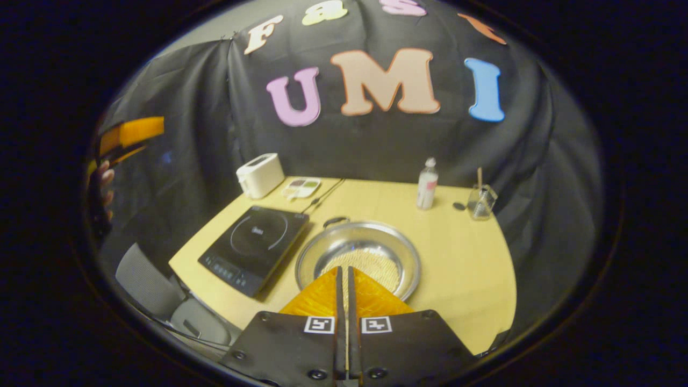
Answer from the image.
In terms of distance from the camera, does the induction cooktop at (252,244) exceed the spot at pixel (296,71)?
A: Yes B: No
B
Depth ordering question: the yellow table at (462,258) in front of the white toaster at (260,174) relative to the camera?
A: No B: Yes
B
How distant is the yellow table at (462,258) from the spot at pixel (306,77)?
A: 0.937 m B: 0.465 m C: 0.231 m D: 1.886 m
A
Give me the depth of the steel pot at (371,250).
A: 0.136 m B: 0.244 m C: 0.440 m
C
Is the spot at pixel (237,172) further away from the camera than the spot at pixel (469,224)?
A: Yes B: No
A
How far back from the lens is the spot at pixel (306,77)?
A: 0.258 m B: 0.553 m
B
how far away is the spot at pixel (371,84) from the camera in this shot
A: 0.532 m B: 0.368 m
A
